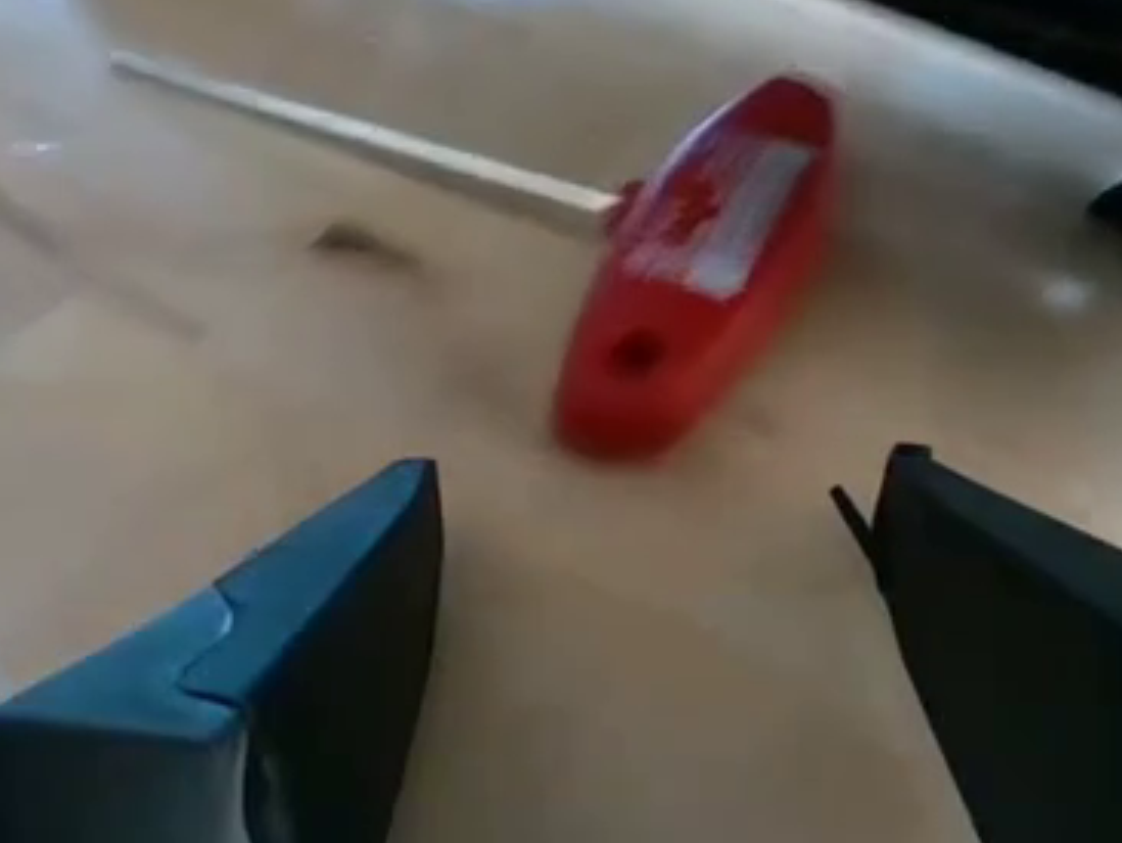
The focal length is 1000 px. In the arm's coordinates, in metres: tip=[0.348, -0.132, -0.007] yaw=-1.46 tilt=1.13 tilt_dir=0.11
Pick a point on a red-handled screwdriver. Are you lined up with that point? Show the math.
Red-handled screwdriver: pixel (703, 259)
Where the gripper would land if lowered straight down: (657, 561)
Error right in the picture ≈ 0.007 m
Error up in the picture ≈ 0.035 m
Picture right, in the arm's axes = (cos(yaw), sin(yaw)) = (cos(-1.46), sin(-1.46)) = (0.111, -0.994)
Picture up, in the arm's axes = (-sin(yaw), cos(yaw)) = (0.994, 0.111)
Move = error right * picture right + error up * picture up = 0.007 * (0.111, -0.994) + 0.035 * (0.994, 0.111) = (0.036, -0.003) m
Goal = tip + move = (0.348, -0.132) + (0.036, -0.003) = (0.384, -0.135) m
Distance to move = sqrt(0.036^2 + (-0.003)^2) = 0.036 m
Lined up (within 0.02 m)? 0.036 >= 0.02, so no
